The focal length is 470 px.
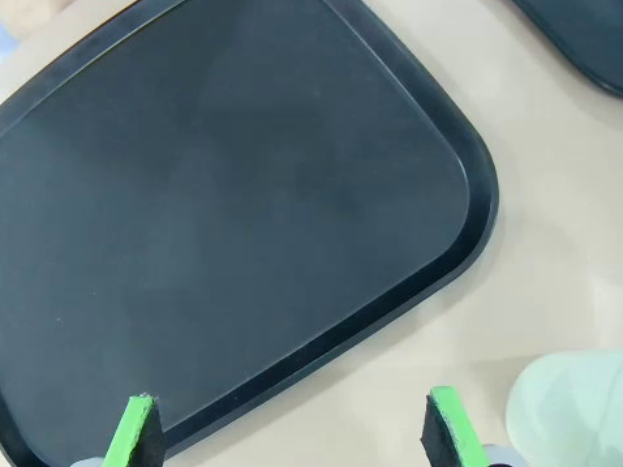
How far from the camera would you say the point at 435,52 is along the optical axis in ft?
0.91

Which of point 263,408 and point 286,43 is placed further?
point 286,43

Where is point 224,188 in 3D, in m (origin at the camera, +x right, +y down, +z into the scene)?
(-0.049, -0.026, 0.265)

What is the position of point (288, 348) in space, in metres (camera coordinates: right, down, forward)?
(-0.012, 0.061, 0.245)

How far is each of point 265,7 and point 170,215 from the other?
153mm

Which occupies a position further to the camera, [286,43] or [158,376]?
[286,43]

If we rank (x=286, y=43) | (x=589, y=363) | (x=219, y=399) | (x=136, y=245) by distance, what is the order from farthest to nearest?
(x=286, y=43) > (x=136, y=245) > (x=219, y=399) > (x=589, y=363)

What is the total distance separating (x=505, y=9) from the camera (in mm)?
283

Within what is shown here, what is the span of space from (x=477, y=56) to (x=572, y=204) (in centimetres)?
10.9

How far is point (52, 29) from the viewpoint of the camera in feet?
1.02

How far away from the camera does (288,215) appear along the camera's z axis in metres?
0.26

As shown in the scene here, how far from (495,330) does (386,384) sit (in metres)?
0.07

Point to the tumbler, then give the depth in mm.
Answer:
(608, 441), 115 mm

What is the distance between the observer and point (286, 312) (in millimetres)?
249

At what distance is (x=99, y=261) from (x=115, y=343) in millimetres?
50

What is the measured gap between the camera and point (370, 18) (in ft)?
0.89

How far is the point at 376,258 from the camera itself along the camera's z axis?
25.2 centimetres

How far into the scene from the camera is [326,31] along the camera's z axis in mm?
283
